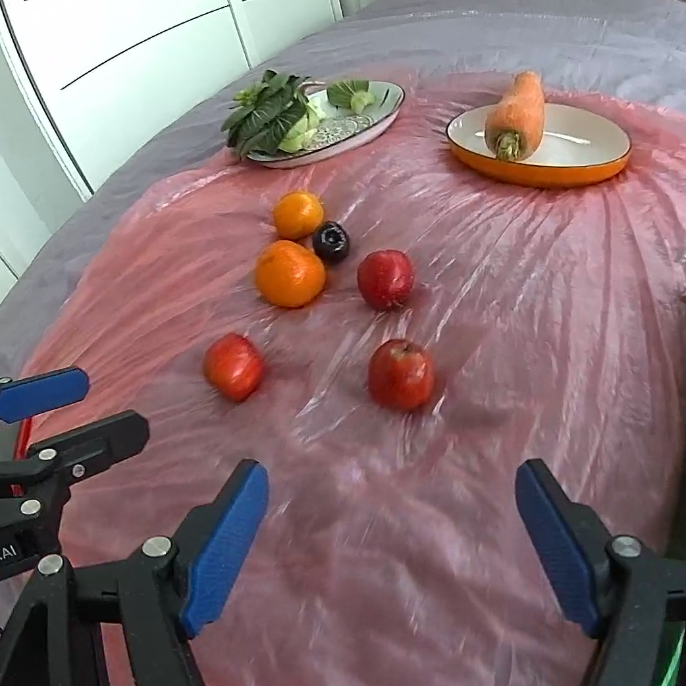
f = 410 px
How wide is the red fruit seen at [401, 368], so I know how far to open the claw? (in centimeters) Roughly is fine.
3 centimeters.
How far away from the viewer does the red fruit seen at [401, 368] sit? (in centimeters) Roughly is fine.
18 centimeters.
